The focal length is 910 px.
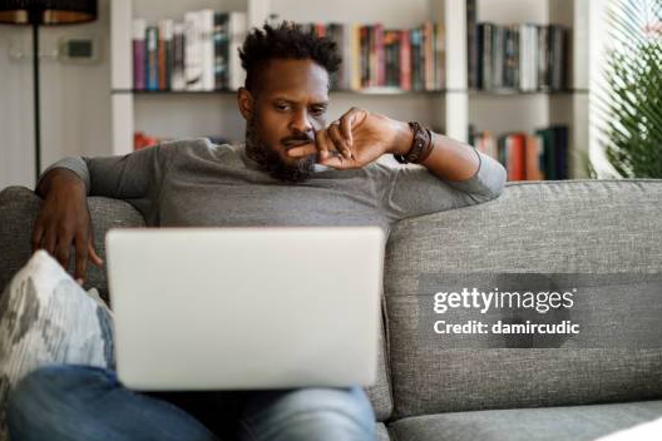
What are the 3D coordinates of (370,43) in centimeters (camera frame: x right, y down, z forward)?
(17, -74, 382)

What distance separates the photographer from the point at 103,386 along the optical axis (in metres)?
1.34

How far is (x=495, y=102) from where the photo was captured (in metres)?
4.15

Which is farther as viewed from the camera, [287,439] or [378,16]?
[378,16]

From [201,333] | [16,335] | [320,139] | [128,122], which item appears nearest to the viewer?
[201,333]

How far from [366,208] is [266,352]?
76 centimetres

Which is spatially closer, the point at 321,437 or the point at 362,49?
the point at 321,437

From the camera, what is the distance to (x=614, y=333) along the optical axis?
1.81 meters

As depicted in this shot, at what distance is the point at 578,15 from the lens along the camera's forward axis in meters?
3.89

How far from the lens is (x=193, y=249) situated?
1134mm

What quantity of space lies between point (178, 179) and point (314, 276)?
0.86 m

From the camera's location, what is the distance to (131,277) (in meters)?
1.14

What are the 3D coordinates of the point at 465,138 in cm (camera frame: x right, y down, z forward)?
(57, -35, 386)

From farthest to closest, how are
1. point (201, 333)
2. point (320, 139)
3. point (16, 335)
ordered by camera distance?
point (320, 139) → point (16, 335) → point (201, 333)

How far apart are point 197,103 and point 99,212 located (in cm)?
216

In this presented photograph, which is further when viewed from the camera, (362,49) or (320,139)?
(362,49)

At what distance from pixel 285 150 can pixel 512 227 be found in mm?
502

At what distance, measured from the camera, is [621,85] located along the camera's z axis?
3469mm

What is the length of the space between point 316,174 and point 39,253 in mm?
638

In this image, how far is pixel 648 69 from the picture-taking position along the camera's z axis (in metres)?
3.37

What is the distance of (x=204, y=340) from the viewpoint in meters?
1.15

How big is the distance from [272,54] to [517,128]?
2.34 m

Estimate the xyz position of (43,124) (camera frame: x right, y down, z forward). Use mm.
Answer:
(-1241, -414, 3960)
